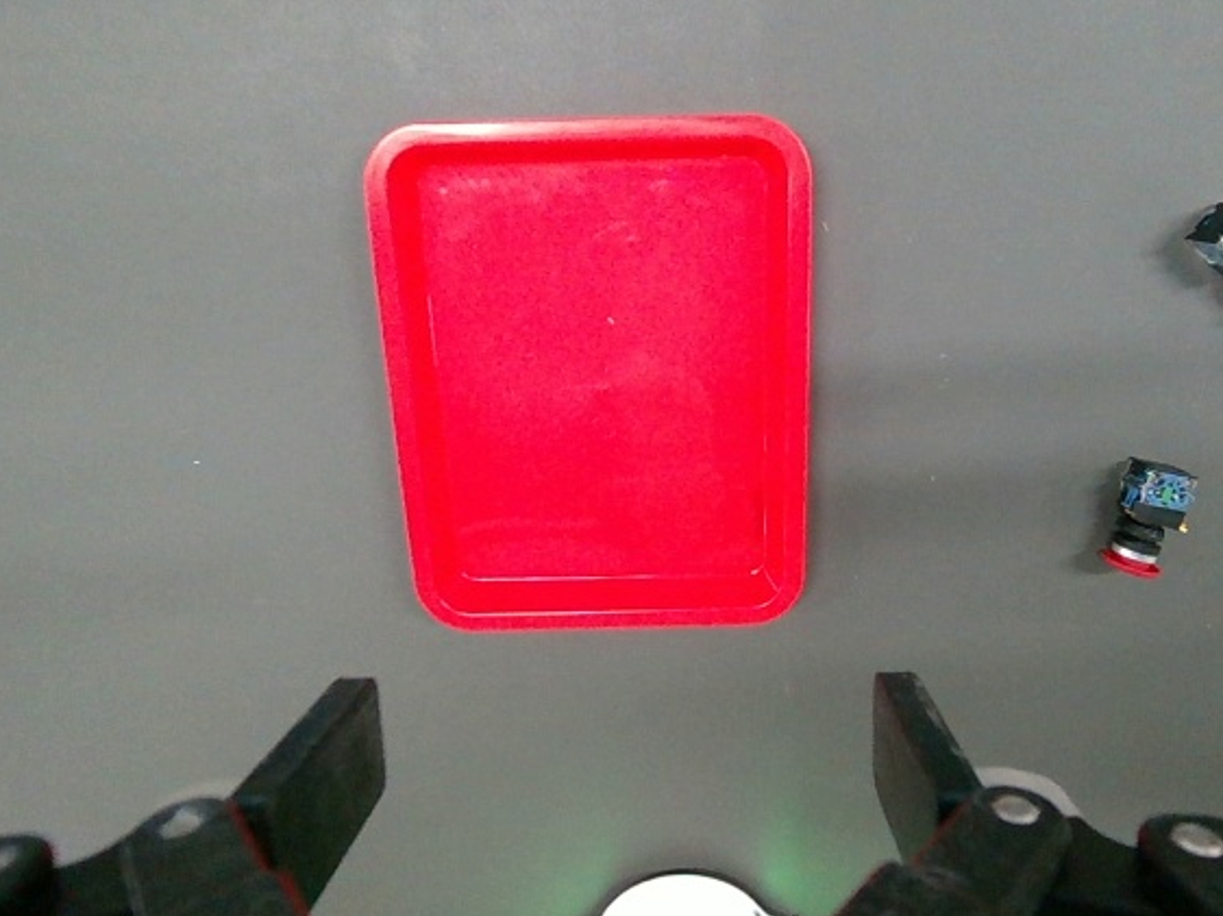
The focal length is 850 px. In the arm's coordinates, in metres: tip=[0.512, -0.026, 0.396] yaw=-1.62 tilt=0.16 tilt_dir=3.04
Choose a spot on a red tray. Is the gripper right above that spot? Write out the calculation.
Red tray: at (597, 281)
Going straight down, the gripper lands at: (671, 353)
Offset right in the picture ≈ -0.046 m
Offset up in the picture ≈ 0.048 m
Picture right, in the arm's axes = (cos(yaw), sin(yaw)) = (cos(-1.62), sin(-1.62)) = (-0.049, -0.999)
Picture up, in the arm's axes = (-sin(yaw), cos(yaw)) = (0.999, -0.049)
Move = offset right * picture right + offset up * picture up = -0.046 * (-0.049, -0.999) + 0.048 * (0.999, -0.049) = (0.050, 0.044) m
Goal = tip + move = (0.512, -0.026) + (0.050, 0.044) = (0.562, 0.018) m
Length of the move = sqrt(0.050^2 + 0.044^2) = 0.067 m
Lined up (within 0.02 m)? 0.067 >= 0.02, so no
